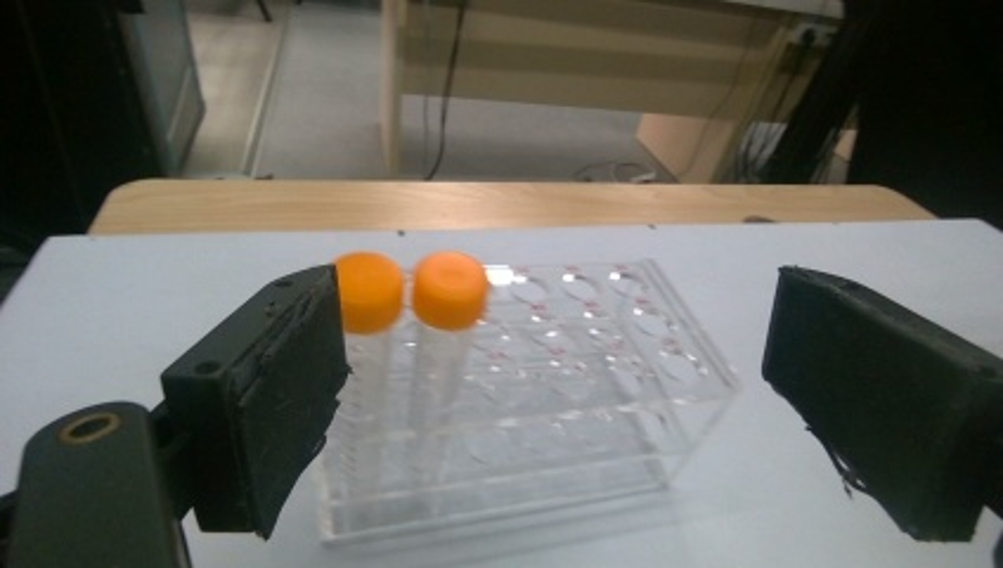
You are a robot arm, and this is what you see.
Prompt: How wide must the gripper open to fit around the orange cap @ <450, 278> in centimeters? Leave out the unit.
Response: 1.9

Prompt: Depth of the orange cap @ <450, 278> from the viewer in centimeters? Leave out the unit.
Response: 13.6

